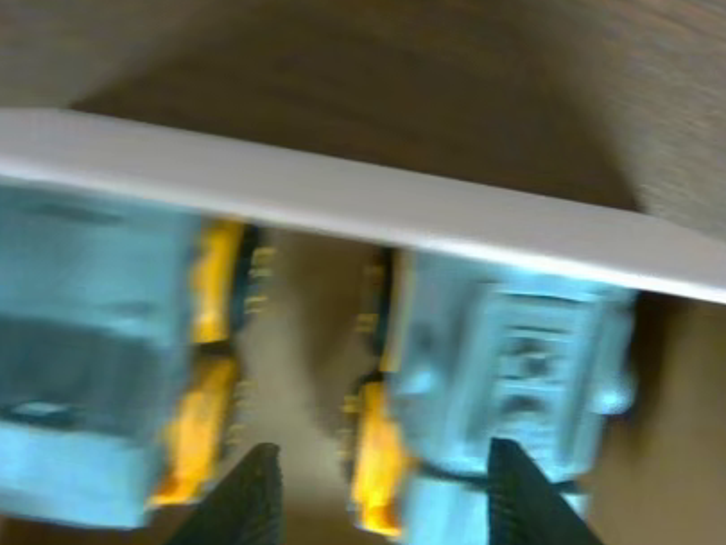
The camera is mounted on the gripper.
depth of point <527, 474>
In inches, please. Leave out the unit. 3.0
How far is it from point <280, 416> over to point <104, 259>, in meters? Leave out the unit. 0.098
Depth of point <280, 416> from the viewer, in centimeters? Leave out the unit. 19.9
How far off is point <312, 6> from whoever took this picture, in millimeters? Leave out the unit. 165
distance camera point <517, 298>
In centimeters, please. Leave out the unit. 11.8
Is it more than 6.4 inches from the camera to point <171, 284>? No.
